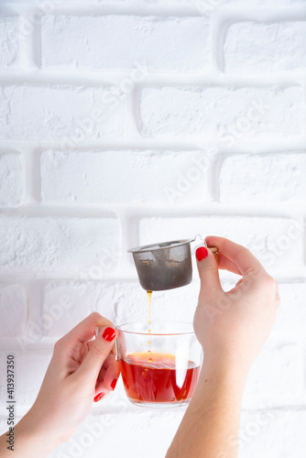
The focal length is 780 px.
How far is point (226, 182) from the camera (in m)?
0.917
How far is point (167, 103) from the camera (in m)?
0.909
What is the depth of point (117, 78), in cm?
90.6
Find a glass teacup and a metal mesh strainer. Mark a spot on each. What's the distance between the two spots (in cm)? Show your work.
Glass teacup: at (158, 362), depth ~ 81.0 cm
Metal mesh strainer: at (163, 265), depth ~ 80.6 cm
Offset in the image plane ~ 10.1 cm
Depth offset = 81.0 - 80.6 = 0.4 cm
Total distance = sqrt(offset in the image plane**2 + depth offset**2) = sqrt(10.1**2 + 0.4**2) = 10.1 cm
